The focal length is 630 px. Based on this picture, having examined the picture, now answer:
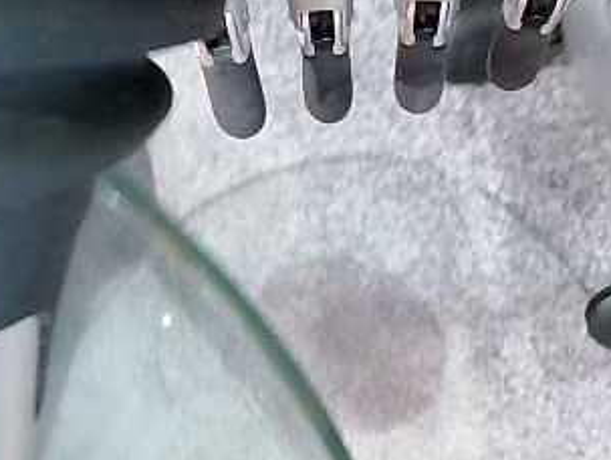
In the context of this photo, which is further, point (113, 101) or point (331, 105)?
point (331, 105)

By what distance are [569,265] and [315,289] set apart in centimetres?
26.0

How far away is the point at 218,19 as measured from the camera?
68 mm

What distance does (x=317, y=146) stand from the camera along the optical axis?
61.2 centimetres

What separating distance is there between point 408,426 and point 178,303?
0.559 metres

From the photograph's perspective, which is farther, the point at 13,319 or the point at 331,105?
the point at 331,105

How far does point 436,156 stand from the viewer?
58.1 centimetres

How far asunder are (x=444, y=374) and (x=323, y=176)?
0.831ft

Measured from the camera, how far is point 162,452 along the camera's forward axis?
24.9cm

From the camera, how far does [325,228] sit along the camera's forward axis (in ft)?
2.120

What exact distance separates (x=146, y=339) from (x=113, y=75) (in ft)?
0.611

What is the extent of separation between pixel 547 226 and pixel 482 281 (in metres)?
0.084

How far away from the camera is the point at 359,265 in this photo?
0.652 meters

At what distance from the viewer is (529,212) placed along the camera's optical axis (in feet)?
1.889

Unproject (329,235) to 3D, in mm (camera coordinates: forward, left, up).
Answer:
(648, -26, -6)

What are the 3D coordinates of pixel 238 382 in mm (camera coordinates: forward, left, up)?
(233, 24, -56)

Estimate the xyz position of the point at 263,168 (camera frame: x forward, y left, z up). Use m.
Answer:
(0.640, 0.040, 0.060)

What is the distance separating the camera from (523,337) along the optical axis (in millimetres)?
630

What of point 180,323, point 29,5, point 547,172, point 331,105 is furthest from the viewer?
point 547,172

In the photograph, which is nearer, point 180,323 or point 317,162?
point 180,323

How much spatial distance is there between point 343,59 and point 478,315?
0.523 meters

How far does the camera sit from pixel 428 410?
0.702m

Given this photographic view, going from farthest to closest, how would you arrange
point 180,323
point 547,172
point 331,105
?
point 547,172 → point 180,323 → point 331,105
